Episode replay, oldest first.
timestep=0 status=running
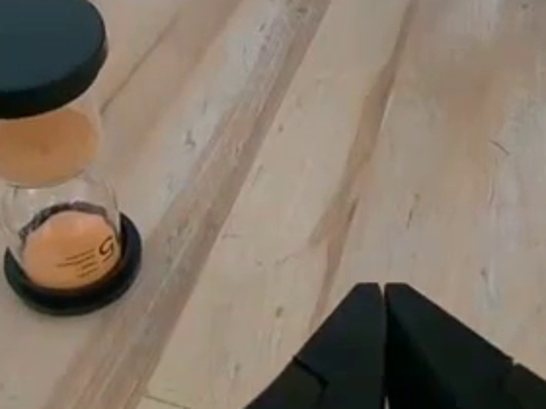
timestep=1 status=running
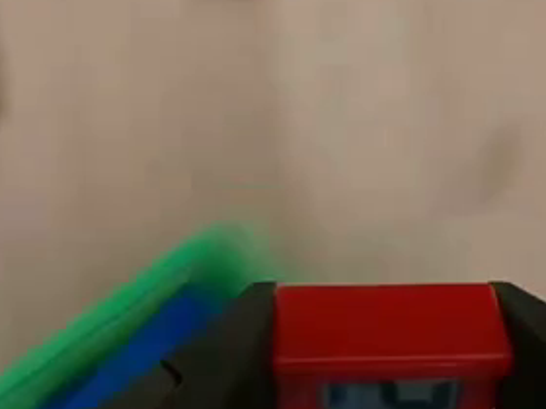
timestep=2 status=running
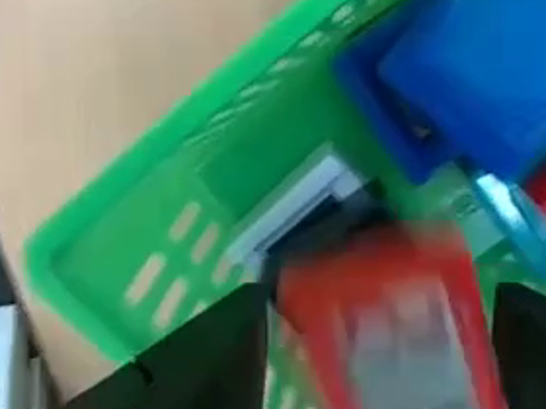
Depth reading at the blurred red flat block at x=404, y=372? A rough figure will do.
about 4 inches
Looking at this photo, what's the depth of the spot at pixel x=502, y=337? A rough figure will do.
about 4 inches
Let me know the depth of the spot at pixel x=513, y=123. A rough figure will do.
about 5 inches
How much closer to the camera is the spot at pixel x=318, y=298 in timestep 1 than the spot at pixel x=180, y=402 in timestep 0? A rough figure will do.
4 inches
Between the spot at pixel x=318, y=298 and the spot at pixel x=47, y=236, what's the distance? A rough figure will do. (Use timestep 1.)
about 6 inches
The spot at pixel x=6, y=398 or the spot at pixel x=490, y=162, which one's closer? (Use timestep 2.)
the spot at pixel x=490, y=162
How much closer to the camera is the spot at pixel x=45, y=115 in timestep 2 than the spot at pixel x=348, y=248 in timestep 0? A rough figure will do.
4 inches
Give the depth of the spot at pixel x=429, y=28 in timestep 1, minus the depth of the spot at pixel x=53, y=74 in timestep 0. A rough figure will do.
2 inches
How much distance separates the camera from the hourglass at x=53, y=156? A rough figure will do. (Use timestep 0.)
about 7 inches
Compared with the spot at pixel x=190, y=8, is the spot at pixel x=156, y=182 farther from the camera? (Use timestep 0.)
no
